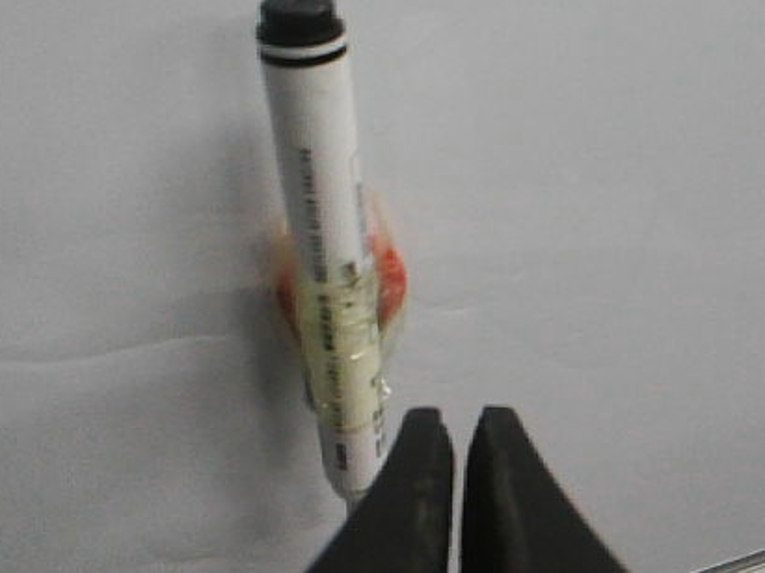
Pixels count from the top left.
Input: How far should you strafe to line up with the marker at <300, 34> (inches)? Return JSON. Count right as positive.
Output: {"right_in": -1.0}
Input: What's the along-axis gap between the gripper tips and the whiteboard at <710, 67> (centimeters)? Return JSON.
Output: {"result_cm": 12.2}
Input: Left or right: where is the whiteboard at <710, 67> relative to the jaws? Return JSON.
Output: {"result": "right"}
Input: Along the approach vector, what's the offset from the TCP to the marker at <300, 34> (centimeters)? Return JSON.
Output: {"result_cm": 5.9}
